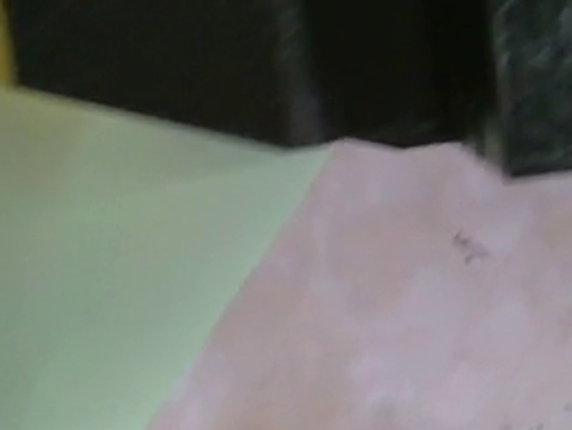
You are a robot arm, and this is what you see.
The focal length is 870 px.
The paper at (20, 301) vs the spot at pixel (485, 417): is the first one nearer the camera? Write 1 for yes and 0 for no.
1
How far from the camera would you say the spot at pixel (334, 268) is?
Approx. 0.183 meters.
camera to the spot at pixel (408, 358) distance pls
Approx. 0.196 meters.
